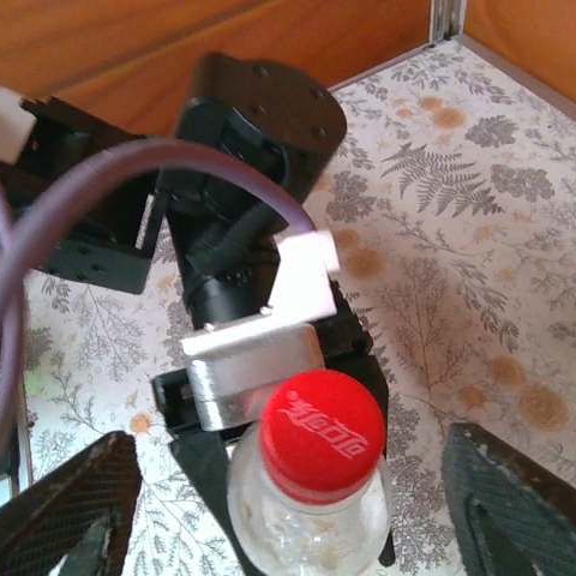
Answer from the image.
Q1. Check whether the end effector's approach axis comes within 2 cm of the bottle at x=309, y=477. (Y/N)
A1. Y

Q2. Check whether the end effector's approach axis comes within 2 cm of the red cap at x=322, y=429. (Y/N)
A2. Y

